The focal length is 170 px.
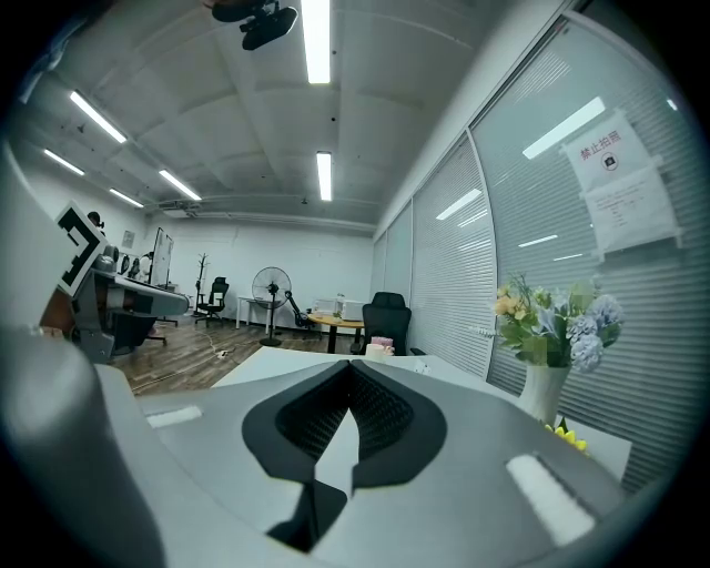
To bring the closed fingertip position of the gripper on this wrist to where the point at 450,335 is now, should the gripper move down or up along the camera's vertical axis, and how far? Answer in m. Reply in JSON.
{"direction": "down", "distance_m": 0.342}

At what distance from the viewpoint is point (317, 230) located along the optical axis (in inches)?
161.16

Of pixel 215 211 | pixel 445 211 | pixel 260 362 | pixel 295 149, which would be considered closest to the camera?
pixel 260 362

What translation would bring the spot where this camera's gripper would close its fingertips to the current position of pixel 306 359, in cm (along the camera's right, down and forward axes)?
(-20.9, 32.2, 61.6)

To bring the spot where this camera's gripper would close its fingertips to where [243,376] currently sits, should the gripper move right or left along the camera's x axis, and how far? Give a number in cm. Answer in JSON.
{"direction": "left", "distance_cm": 36.3}

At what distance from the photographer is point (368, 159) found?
268.5cm

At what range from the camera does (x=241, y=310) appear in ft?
11.847

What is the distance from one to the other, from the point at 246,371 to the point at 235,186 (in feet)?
16.073

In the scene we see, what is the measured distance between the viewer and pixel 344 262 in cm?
402.3

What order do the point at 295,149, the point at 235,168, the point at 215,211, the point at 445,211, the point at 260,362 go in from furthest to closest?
the point at 215,211 → the point at 235,168 → the point at 295,149 → the point at 445,211 → the point at 260,362

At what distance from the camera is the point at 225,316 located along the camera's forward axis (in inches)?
138.93

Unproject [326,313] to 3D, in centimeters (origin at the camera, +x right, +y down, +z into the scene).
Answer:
(-36.6, 47.1, 228.0)

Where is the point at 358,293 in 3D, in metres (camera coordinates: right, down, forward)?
(0.133, 0.330, 3.928)

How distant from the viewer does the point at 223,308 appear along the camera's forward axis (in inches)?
130.14

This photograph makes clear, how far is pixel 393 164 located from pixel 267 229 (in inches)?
129.40

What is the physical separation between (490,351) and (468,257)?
58.1 centimetres

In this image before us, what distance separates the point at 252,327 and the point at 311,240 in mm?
2565

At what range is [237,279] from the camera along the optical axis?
3695 millimetres

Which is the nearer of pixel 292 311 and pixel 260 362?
pixel 260 362

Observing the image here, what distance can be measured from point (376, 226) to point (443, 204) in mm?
2472

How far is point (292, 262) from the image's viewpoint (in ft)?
12.882

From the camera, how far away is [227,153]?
245.7 centimetres

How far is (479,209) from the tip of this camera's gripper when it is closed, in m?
1.201

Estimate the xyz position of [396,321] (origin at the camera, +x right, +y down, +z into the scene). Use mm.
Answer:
(432, 417, 1617)

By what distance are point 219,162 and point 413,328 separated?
15.740 ft

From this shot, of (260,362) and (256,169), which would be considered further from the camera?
(256,169)

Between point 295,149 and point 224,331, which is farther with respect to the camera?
point 224,331
